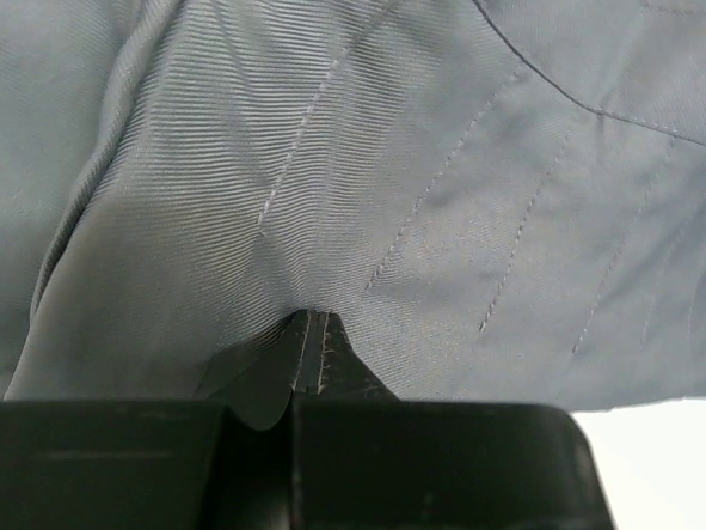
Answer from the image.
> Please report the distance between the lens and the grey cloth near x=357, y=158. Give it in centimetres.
The range from the camera to the grey cloth near x=357, y=158 is 14.3 cm.
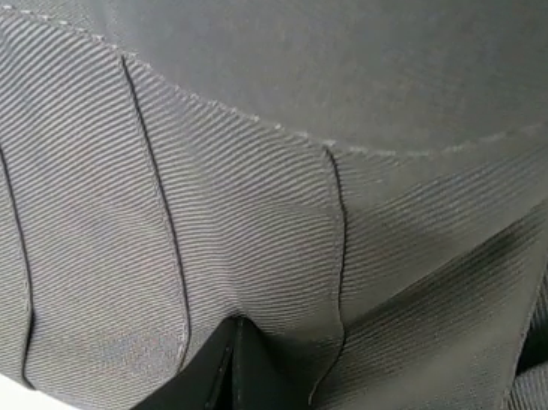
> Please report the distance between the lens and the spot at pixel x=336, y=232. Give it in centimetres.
The range from the camera to the spot at pixel x=336, y=232 is 11.8 cm.
